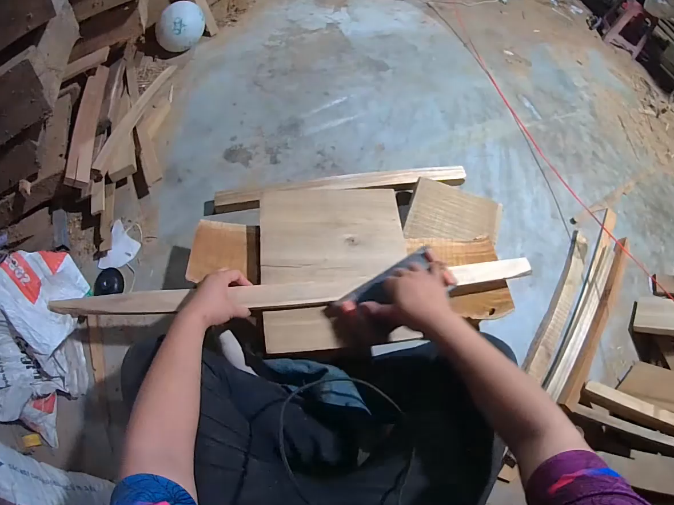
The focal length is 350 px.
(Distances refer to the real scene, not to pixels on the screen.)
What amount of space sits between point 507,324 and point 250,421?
2.144 ft

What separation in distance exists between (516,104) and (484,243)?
0.704m

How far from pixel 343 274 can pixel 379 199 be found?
17.9 centimetres

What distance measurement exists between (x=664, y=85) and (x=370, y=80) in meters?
2.689

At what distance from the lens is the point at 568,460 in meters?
0.266

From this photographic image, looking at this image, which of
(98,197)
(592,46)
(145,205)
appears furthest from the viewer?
(592,46)

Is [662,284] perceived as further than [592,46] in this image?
No

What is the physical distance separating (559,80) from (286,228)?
142.6cm

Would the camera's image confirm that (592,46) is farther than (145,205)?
Yes

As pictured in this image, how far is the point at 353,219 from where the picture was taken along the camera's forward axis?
710 mm

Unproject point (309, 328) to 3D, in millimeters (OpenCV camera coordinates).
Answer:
(-50, 131, 605)

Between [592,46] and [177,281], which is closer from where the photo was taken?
[177,281]

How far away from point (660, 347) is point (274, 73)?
5.086 feet

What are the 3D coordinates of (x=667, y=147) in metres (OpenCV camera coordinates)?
(1.760, -0.560, 1.217)

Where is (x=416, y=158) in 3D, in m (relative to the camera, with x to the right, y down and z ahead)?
(0.222, -0.267, 0.963)

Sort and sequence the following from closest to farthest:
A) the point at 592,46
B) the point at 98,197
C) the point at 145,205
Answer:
the point at 98,197 → the point at 145,205 → the point at 592,46

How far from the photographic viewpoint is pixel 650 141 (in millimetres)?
1214

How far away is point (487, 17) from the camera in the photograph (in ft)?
4.523

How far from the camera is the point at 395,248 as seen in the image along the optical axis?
701 mm

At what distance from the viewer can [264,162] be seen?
0.894m

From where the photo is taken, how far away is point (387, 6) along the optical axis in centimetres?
129.0

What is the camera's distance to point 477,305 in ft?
2.322

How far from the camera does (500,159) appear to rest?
1.000m
